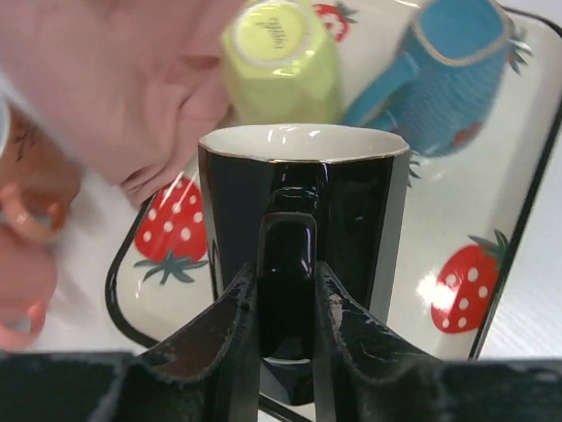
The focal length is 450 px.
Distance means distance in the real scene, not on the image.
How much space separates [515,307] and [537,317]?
16 mm

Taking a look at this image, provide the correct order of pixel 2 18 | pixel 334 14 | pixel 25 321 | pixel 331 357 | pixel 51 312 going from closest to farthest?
pixel 331 357 < pixel 2 18 < pixel 25 321 < pixel 51 312 < pixel 334 14

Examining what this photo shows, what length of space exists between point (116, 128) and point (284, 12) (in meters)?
0.121

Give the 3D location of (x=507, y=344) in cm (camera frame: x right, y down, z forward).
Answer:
(15.5, 9.1, 29.8)

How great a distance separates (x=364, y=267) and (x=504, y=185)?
215 millimetres

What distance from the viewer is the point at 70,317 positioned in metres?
0.355

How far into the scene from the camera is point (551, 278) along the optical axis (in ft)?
1.000

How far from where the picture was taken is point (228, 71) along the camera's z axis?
275 mm

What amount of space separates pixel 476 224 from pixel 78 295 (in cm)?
31.2

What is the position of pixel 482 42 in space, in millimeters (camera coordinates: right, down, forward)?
(113, -94, 246)

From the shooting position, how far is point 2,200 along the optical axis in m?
0.300

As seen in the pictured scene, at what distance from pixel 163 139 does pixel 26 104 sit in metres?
0.184

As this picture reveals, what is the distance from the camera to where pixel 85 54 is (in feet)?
0.763

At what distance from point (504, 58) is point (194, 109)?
21.9 centimetres

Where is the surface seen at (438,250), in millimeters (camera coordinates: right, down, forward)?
(115, 29, 320)

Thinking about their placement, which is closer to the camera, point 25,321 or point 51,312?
point 25,321

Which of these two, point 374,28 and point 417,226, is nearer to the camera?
point 417,226

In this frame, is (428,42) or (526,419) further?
(428,42)

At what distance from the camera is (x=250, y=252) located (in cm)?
15.6

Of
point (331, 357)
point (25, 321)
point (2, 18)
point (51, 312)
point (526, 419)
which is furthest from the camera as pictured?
point (51, 312)

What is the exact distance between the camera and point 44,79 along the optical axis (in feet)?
0.743

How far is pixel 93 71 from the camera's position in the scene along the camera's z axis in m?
0.240

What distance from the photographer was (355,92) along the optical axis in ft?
1.194
